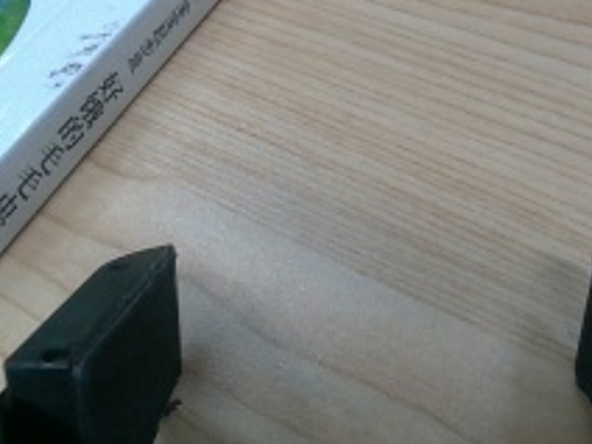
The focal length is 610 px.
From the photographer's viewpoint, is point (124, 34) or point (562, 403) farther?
point (124, 34)

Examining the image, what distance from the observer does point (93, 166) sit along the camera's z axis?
12.9 cm

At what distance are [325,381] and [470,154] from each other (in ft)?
0.189

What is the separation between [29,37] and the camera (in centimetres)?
12.8

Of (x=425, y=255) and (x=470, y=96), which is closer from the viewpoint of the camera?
(x=425, y=255)

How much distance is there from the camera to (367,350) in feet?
0.343

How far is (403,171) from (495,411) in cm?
5.1

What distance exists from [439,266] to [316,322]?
0.084 ft

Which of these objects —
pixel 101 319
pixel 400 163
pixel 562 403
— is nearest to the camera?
pixel 101 319

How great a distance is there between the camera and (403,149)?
0.420 feet

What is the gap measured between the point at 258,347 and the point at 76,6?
8.3 cm

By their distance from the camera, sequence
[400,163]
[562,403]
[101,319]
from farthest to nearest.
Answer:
[400,163] > [562,403] > [101,319]

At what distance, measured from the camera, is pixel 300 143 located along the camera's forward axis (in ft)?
0.425

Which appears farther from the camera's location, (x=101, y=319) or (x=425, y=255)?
(x=425, y=255)

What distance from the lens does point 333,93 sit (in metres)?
0.137

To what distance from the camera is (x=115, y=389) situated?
0.228 feet

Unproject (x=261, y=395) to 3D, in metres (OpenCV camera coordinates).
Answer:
(-0.006, 0.029, 0.101)

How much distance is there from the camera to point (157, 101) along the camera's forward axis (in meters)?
0.138

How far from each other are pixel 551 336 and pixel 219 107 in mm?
83

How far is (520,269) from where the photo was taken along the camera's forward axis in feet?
0.366

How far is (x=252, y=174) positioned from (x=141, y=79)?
0.119 ft

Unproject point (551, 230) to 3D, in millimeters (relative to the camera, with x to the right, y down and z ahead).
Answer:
(50, 2, 116)

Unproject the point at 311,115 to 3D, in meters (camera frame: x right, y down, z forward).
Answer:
(0.004, -0.023, 0.134)
